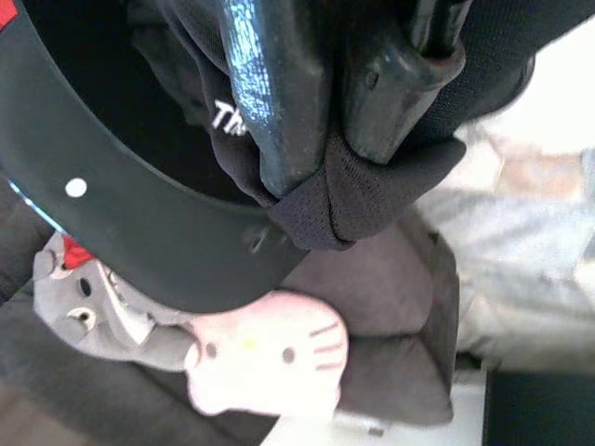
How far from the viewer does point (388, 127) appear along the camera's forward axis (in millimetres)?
68

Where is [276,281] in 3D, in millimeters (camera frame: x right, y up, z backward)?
(-30, -73, -498)

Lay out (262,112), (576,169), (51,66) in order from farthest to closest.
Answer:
(576,169) > (51,66) > (262,112)

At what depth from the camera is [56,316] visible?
79.8 centimetres

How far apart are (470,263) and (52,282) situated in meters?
1.12

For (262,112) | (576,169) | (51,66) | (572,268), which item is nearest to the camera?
(262,112)

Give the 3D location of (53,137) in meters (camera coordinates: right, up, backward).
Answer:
(-0.257, 0.094, -0.386)

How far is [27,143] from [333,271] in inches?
21.60

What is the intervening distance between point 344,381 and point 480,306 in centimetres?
64.6

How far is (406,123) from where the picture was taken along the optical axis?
6.8 cm

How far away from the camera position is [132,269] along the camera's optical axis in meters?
0.44

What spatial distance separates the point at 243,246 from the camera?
47.0cm

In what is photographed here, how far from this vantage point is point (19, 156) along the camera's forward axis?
14.89 inches

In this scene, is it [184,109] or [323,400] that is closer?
[184,109]

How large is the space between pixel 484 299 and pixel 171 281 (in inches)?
43.80

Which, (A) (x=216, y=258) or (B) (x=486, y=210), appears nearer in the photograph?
(A) (x=216, y=258)

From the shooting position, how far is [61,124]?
387mm

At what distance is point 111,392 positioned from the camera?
922mm

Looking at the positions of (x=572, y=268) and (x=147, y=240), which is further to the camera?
(x=572, y=268)

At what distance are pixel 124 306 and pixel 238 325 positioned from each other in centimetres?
24.4

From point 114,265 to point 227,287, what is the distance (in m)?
0.14

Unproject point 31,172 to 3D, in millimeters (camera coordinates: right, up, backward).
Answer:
(-279, 56, -385)

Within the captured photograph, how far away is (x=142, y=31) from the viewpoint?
33.8 cm
